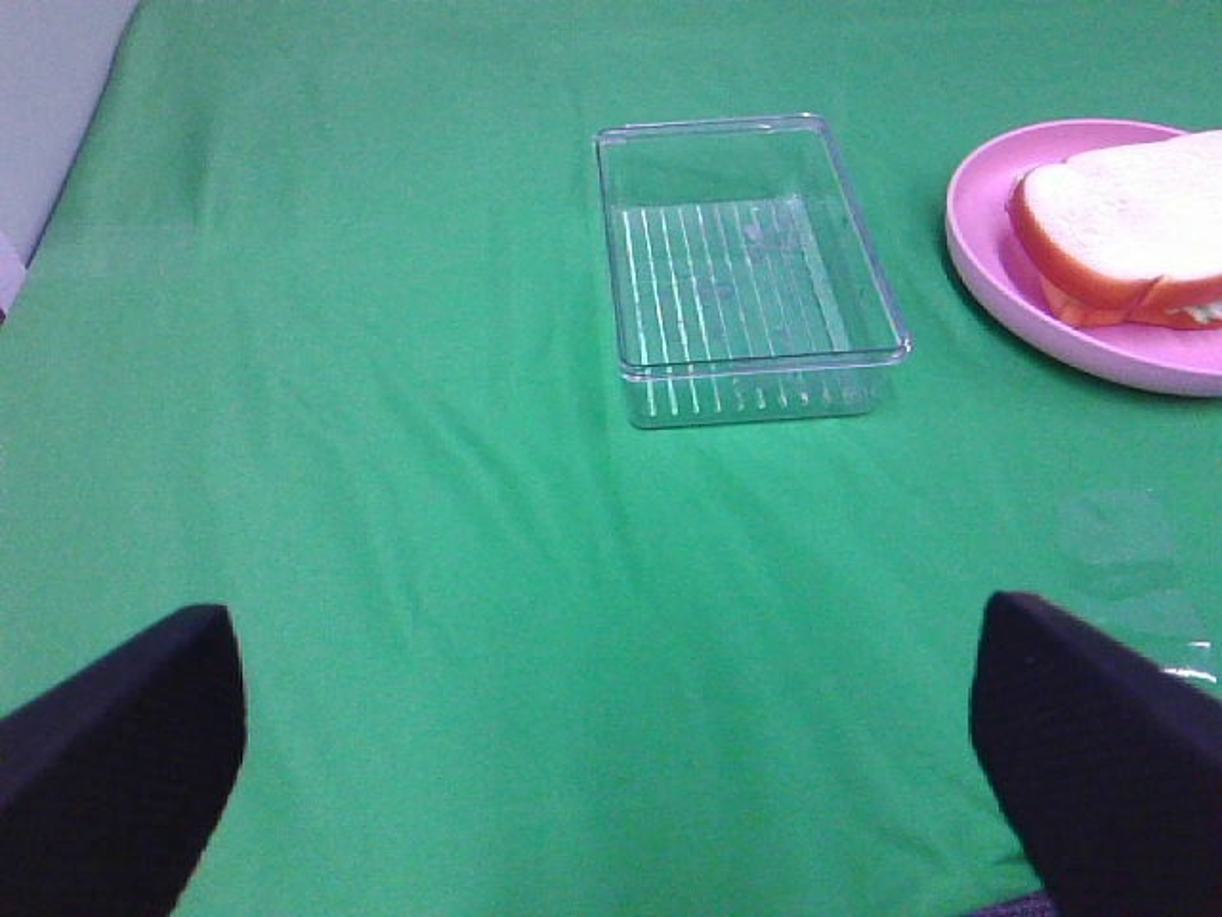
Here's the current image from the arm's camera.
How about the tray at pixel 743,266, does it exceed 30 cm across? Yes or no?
No.

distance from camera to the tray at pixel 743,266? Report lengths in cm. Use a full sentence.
The distance between the lens and the tray at pixel 743,266 is 53.5 cm.

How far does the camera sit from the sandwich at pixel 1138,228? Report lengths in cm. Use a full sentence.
In this image, the depth of the sandwich at pixel 1138,228 is roughly 49.5 cm.

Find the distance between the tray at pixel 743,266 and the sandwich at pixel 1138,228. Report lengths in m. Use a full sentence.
In the real scene, the tray at pixel 743,266 and the sandwich at pixel 1138,228 are separated by 0.203 m, point to point.

